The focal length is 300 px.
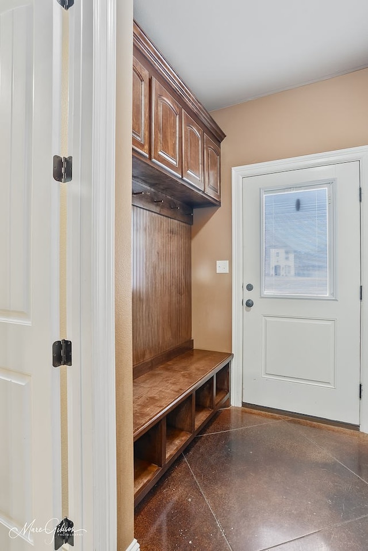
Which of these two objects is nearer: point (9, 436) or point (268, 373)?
point (9, 436)

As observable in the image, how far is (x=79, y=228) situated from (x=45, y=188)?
0.18 m

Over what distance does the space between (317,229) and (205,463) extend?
73.9 inches

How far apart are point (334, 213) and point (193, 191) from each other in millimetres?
1118

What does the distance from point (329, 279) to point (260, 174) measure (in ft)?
3.48

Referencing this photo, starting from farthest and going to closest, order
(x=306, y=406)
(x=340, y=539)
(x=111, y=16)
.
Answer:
(x=306, y=406) > (x=340, y=539) > (x=111, y=16)

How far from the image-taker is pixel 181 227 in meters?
2.76

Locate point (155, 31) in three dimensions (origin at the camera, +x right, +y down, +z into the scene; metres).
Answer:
(-0.18, -1.58, 1.94)

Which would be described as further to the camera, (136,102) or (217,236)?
(217,236)

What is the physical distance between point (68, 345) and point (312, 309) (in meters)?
2.01

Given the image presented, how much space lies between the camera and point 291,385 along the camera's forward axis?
98.6 inches

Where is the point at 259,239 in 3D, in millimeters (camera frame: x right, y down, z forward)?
(653, -313, 2609)

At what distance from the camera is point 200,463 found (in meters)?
1.85

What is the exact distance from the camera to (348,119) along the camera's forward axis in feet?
7.66

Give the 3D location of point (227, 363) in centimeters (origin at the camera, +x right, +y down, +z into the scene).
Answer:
(39, 78, 267)

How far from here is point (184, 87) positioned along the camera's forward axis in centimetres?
200

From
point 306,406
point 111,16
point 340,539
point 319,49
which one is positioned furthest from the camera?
point 306,406

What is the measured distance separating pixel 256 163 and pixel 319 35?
92 cm

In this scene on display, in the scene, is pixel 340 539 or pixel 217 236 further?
pixel 217 236

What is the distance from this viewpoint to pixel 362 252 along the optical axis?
227 centimetres

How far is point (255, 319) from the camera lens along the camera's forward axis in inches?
104

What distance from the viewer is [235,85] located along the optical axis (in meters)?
2.48

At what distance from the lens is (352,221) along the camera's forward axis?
230 centimetres
